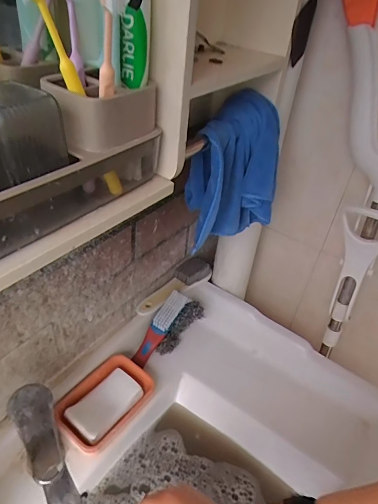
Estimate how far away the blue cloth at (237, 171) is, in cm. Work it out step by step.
Opposite edges: (240, 90), (226, 236)
Actual size ≈ 20.0 cm
Apparent size = sqrt((240 - 226)^2 + (236 - 90)^2) = 147 px
Focal length ≈ 380 px
Depth = focal length * actual size / apparent size = 380 * 20.0 / 147 = 51.7 cm
